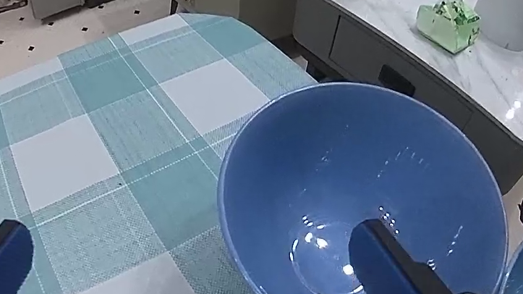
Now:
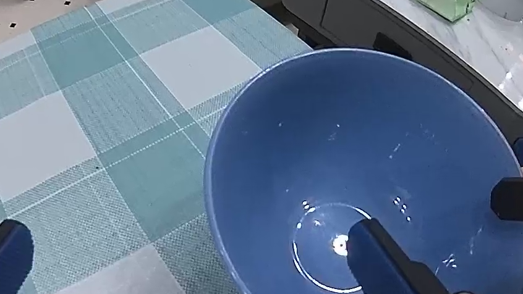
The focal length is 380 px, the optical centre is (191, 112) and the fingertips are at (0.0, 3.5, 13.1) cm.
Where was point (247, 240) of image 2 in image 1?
[257, 248]
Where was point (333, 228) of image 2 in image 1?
[331, 241]
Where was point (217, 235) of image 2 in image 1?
[230, 244]
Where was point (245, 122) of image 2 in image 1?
[254, 146]
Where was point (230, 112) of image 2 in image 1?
[240, 137]
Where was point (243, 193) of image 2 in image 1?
[253, 207]
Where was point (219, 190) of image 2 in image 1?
[230, 205]
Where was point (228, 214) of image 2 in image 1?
[239, 225]
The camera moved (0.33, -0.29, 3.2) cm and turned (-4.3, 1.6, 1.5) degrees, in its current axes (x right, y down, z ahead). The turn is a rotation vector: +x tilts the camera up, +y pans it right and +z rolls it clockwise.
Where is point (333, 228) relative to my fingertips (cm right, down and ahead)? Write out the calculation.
Same point in image 1: (331, 241)
Lens distortion: too large to triangulate
Depth by eye ≈ 20.3 cm
Right of the camera ≈ 8.3 cm
Down from the camera ≈ 6.8 cm
Offset = (right, down, depth) - fingertips = (8.3, 6.8, 20.3) - (0.0, 3.5, 13.1) = (8.3, 3.3, 7.2) cm
If I closed now, would that point be between the fingertips? no
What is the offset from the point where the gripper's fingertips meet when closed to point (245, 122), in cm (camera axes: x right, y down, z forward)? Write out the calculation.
Same point in image 1: (254, 146)
Lens distortion: small
Without the rotation = (254, 146) rotated by (4.3, -1.6, -1.5) degrees = (243, 116)
Disparity in y = 116 - 122 = -6 px, too small to triangulate
Depth by eye ≈ 17.9 cm
Right of the camera = (x - centre x) · depth / focal length = (245 - 191) · 17.9 / 380 = 2.5 cm
Down from the camera = (y - centre y) · depth / focal length = (122 - 112) · 17.9 / 380 = 0.5 cm
Offset = (right, down, depth) - fingertips = (2.5, 0.5, 17.9) - (0.0, 3.5, 13.1) = (2.5, -3.0, 4.8) cm
If I closed now, would that point be between the fingertips? no
